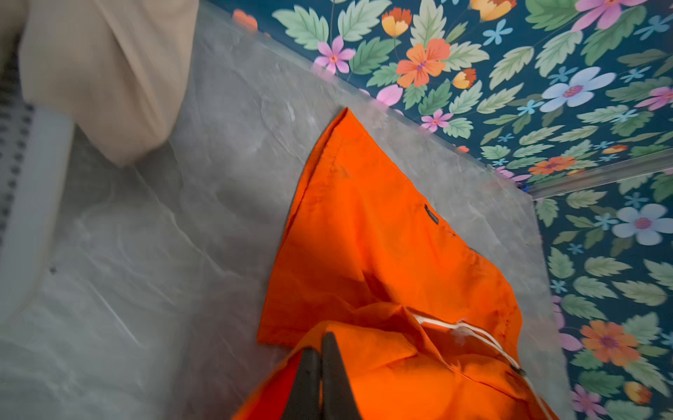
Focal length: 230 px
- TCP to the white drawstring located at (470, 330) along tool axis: 0.191 m
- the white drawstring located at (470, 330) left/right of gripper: right
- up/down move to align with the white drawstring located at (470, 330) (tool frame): down: 0.237 m
